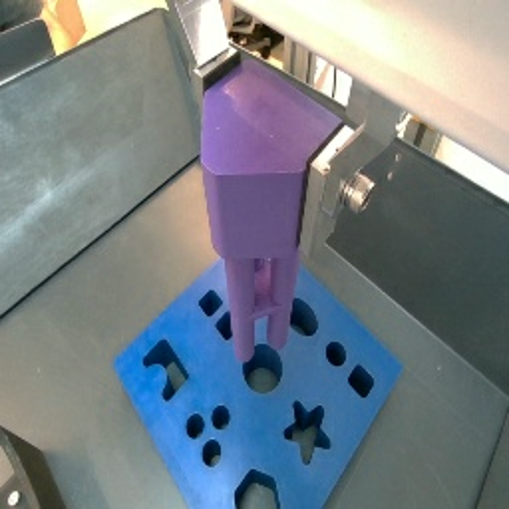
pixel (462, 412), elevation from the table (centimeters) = 0.0
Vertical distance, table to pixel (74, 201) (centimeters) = 4.5
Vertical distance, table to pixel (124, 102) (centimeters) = 9.4
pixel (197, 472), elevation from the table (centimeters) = 5.0
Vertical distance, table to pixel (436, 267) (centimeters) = 6.5
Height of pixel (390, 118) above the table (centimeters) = 32.0
